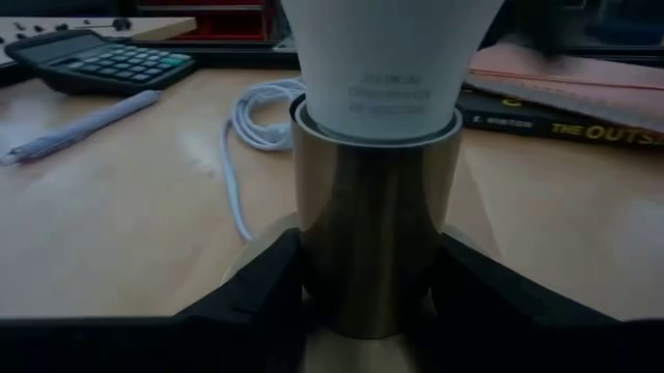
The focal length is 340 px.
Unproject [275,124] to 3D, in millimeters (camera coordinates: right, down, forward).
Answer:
(-40, -43, 227)

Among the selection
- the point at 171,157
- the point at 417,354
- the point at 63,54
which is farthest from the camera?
the point at 63,54

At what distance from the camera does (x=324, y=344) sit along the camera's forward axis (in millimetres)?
92

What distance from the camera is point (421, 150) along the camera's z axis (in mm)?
62

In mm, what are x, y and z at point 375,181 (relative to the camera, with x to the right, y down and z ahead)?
(8, -1, 65)

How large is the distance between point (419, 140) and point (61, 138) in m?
0.254

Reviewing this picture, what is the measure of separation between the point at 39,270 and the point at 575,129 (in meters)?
0.293

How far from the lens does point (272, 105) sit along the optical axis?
260mm

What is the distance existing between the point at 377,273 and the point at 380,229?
0.53 inches

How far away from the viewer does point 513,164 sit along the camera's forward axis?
0.634ft

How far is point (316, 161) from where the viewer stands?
0.220 feet

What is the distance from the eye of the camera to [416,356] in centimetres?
9.0

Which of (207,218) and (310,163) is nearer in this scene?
(310,163)

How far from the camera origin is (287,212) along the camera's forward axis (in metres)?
0.166

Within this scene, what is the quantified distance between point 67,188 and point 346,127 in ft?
0.646

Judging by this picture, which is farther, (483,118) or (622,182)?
(483,118)

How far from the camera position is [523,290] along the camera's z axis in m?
0.067

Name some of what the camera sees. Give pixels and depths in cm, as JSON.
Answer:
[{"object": "brass socket", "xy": [375, 224], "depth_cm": 7.1}]
